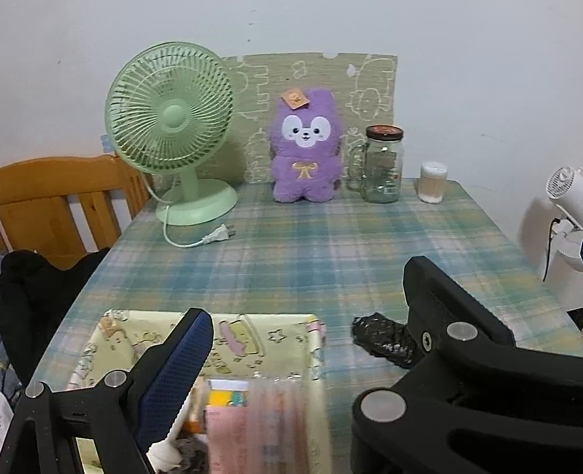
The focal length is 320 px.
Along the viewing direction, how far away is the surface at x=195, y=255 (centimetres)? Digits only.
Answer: 49.8
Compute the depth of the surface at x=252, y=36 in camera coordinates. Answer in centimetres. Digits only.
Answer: 55.1
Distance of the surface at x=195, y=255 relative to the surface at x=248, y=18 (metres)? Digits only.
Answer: 0.460
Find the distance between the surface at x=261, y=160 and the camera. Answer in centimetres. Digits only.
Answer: 69.6
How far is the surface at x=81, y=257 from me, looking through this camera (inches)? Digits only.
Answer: 33.0
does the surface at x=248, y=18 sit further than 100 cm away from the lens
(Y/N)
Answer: N
